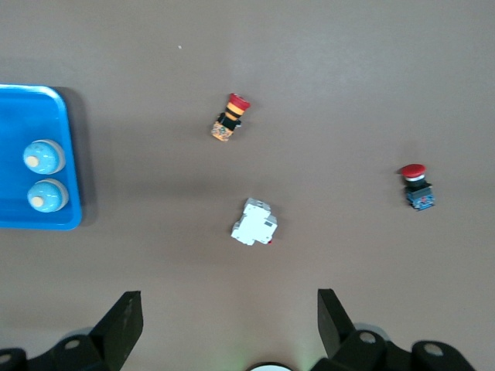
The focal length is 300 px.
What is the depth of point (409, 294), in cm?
61.8
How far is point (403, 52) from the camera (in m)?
0.480
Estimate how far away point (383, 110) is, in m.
0.509
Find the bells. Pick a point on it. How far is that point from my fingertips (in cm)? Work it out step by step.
Where the fingertips would meet: pixel (229, 295), depth ≈ 16.4 cm
Bells: pixel (43, 157), depth ≈ 51.8 cm
Ahead = object depth - fingertip depth = 51.8 - 16.4 = 35.4 cm
Right of the fingertips ≈ -34.8 cm
Down from the fingertips ≈ -11.1 cm
Total distance = √(ahead² + right² + down²) = √(35.4² + (-34.8)² + (-11.1)²) = 50.9 cm
